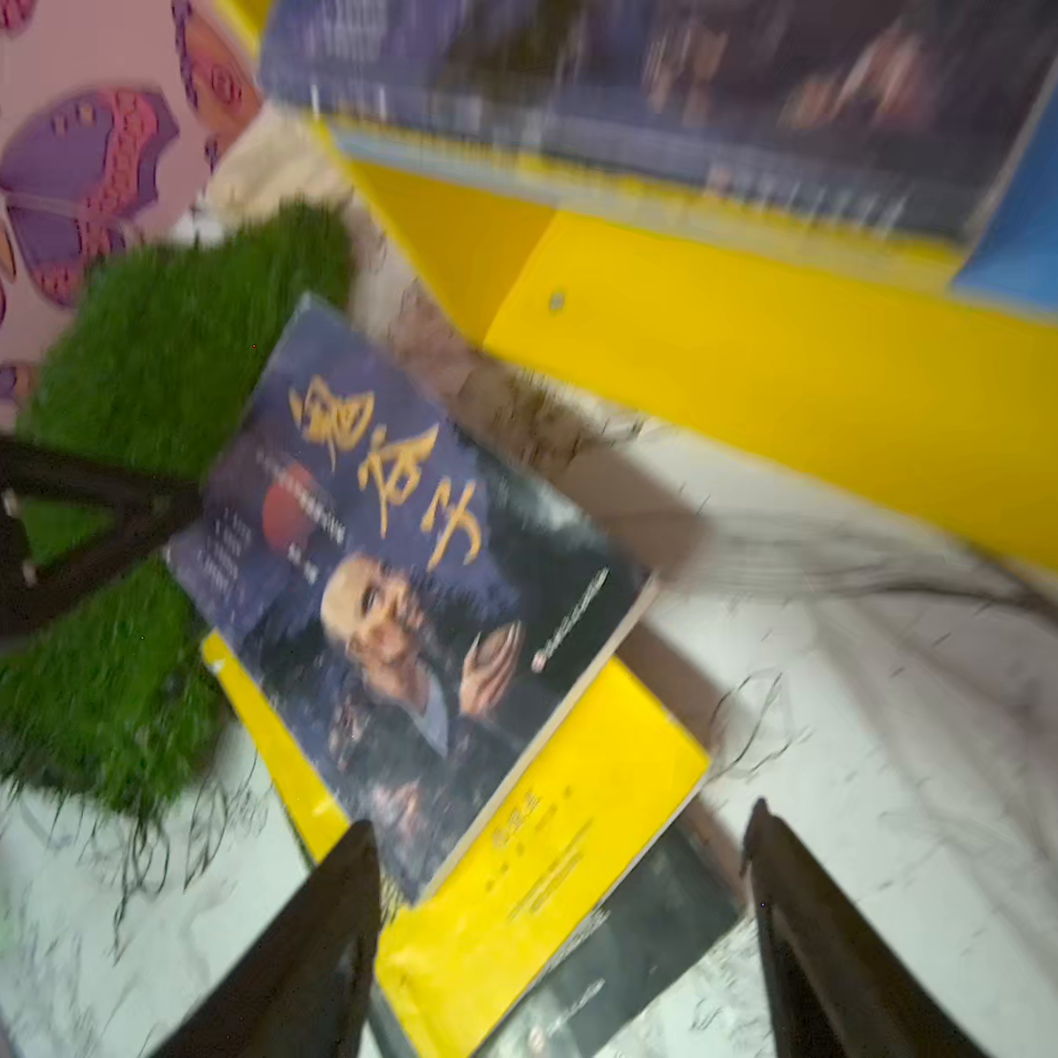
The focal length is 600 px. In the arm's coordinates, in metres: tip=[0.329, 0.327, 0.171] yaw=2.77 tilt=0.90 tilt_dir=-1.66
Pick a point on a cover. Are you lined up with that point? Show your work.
Cover: at (420, 600)
Going straight down, the gripper lands at: (676, 811)
Offset right in the image ≈ -0.098 m
Offset up in the image ≈ 0.075 m
Image right, in the arm's axes = (cos(yaw), sin(yaw)) = (cos(2.77), sin(2.77)) = (-0.932, 0.363)
Image up, in the arm's axes = (-sin(yaw), cos(yaw)) = (-0.363, -0.932)
Move = offset right × image right + offset up × image up = -0.098 × (-0.932, 0.363) + 0.075 × (-0.363, -0.932) = (0.064, -0.105) m
New position = tip + move = (0.329, 0.327) + (0.064, -0.105) = (0.393, 0.222) m
Length of the move = √(0.064² + (-0.105)²) = 0.123 m
Lined up (within 0.02 m)? 0.123 ≥ 0.02, so no
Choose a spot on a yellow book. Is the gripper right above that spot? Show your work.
Yellow book: at (614, 777)
Going straight down, the gripper lands at: (676, 811)
Offset right in the image ≈ -0.021 m
Offset up in the image ≈ 0.010 m
Image right, in the arm's axes = (cos(yaw), sin(yaw)) = (cos(2.77), sin(2.77)) = (-0.932, 0.363)
Image up, in the arm's axes = (-sin(yaw), cos(yaw)) = (-0.363, -0.932)
Move = offset right × image right + offset up × image up = -0.021 × (-0.932, 0.363) + 0.010 × (-0.363, -0.932) = (0.016, -0.017) m
New position = tip + move = (0.329, 0.327) + (0.016, -0.017) = (0.345, 0.310) m
Length of the move = √(0.016² + (-0.017)²) = 0.023 m
Lined up (within 0.02 m)? 0.023 ≥ 0.02, so no
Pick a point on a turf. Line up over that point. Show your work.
Turf: at (92, 714)
Going straight down, the gripper lands at: (676, 811)
Offset right in the image ≈ -0.308 m
Offset up in the image ≈ 0.041 m
Image right, in the arm's axes = (cos(yaw), sin(yaw)) = (cos(2.77), sin(2.77)) = (-0.932, 0.363)
Image up, in the arm's axes = (-sin(yaw), cos(yaw)) = (-0.363, -0.932)
Move = offset right × image right + offset up × image up = -0.308 × (-0.932, 0.363) + 0.041 × (-0.363, -0.932) = (0.272, -0.150) m
New position = tip + move = (0.329, 0.327) + (0.272, -0.150) = (0.601, 0.177) m
Length of the move = √(0.272² + (-0.150)²) = 0.311 m
Lined up to begin with (within 0.02 m)? 0.311 ≥ 0.02, so no
